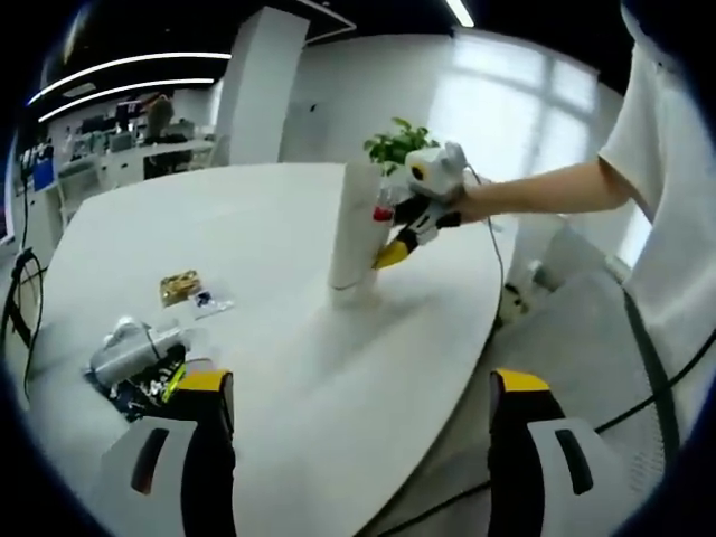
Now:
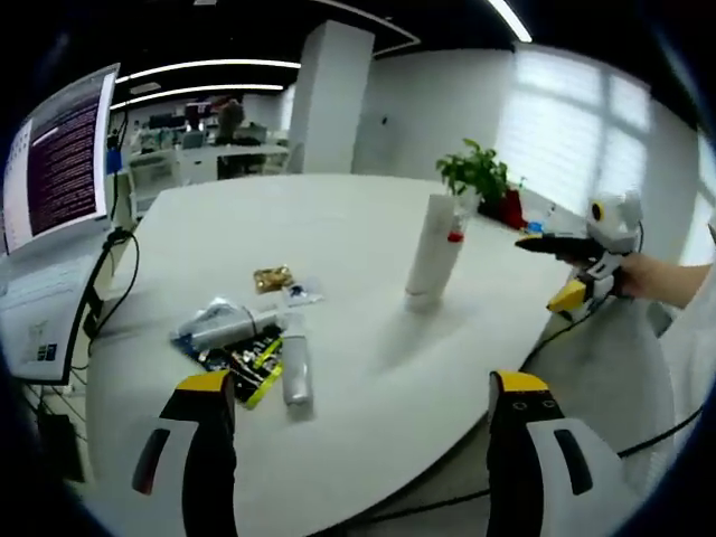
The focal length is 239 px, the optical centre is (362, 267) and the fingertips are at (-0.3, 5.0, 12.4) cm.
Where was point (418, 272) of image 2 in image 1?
[342, 261]
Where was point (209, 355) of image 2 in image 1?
[119, 389]
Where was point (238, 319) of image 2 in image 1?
[138, 343]
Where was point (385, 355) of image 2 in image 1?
[311, 369]
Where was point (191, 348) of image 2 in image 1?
[100, 384]
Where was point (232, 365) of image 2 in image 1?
[141, 400]
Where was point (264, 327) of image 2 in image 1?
[168, 349]
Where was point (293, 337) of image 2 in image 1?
[196, 360]
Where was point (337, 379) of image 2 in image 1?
[256, 407]
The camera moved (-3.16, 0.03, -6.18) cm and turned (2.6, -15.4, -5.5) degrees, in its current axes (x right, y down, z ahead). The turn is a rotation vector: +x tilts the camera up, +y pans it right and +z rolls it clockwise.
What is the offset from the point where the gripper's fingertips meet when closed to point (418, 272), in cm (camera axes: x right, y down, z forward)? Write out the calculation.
In image 1: (342, 261)
Lens distortion: too large to triangulate
Estimated depth ≈ 34.4 cm
Right of the camera ≈ 8.3 cm
Down from the camera ≈ 0.8 cm
Offset = (right, down, depth) - fingertips = (8.3, 0.8, 34.4) - (-0.3, 5.0, 12.4) = (8.6, -4.2, 22.0) cm
Is that point where the fingertips would close? no
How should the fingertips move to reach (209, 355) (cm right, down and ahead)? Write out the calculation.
In image 1: (119, 389)
Lens distortion: too large to triangulate
Estimated depth ≈ 23.0 cm
Right of the camera ≈ -18.5 cm
Down from the camera ≈ 10.6 cm
Offset = (right, down, depth) - fingertips = (-18.5, 10.6, 23.0) - (-0.3, 5.0, 12.4) = (-18.2, 5.6, 10.6) cm
Is that point where the fingertips would close? no
